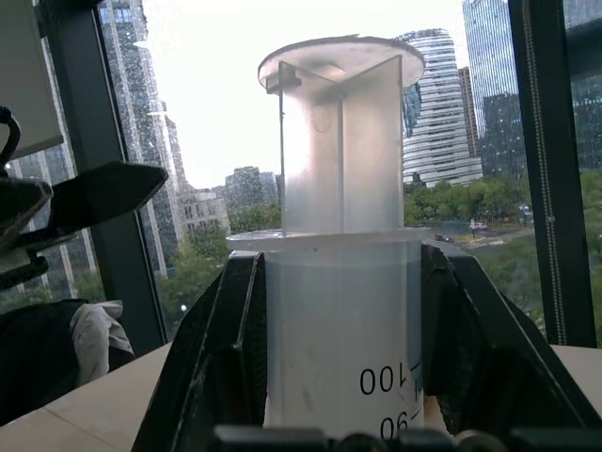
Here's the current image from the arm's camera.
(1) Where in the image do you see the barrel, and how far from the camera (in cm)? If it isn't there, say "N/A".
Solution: (344,319), 8 centimeters
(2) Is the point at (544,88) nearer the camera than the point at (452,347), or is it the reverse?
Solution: the point at (452,347)
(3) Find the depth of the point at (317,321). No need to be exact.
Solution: approx. 8 centimeters
